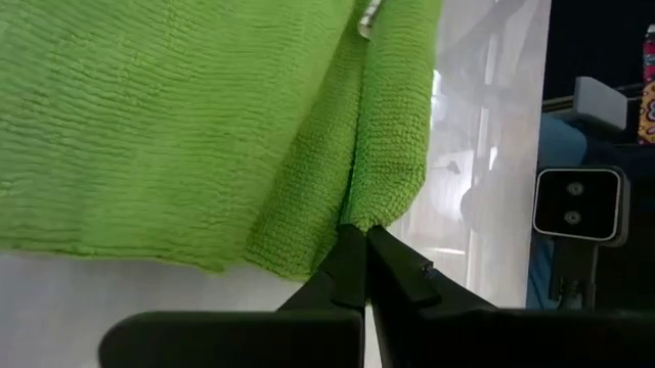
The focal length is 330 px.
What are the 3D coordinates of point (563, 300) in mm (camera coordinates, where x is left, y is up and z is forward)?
(-152, -73, 214)

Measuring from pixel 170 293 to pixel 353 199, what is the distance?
0.063m

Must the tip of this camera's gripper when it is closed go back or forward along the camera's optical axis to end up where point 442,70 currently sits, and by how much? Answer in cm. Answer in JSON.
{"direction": "forward", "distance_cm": 5.8}

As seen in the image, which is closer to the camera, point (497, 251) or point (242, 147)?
point (242, 147)

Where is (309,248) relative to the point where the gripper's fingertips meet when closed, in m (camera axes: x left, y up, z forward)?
(0.017, -0.001, 0.002)

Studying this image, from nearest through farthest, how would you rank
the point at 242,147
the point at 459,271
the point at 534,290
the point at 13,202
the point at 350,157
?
the point at 13,202 → the point at 242,147 → the point at 350,157 → the point at 459,271 → the point at 534,290

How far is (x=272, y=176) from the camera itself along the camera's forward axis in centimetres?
10.7

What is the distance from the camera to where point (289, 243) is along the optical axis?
0.109 m

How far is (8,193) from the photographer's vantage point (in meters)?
0.073

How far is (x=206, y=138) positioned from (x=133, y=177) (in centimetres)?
2.2

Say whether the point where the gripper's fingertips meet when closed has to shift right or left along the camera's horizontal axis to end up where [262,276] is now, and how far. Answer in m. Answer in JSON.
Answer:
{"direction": "left", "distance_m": 0.033}

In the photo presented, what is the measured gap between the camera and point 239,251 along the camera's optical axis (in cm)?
10.1

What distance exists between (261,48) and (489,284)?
17.7cm

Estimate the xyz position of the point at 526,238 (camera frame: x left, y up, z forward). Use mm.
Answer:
(-131, -34, 220)

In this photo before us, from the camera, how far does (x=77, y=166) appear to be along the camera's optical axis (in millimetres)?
81

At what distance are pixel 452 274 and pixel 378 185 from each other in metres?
0.088

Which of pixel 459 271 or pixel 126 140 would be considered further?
pixel 459 271

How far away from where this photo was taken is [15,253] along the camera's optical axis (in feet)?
0.243

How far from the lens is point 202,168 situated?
0.310ft

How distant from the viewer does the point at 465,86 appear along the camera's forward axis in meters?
0.179

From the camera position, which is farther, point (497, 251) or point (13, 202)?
point (497, 251)

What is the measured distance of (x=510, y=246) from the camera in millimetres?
208

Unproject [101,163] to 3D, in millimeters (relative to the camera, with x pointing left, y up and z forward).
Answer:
(59, 6, 84)

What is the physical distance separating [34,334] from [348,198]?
0.091 metres

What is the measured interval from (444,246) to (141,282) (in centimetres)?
13.5

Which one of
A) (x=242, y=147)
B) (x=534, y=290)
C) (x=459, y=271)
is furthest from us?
(x=534, y=290)

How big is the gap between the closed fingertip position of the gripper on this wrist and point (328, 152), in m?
0.035
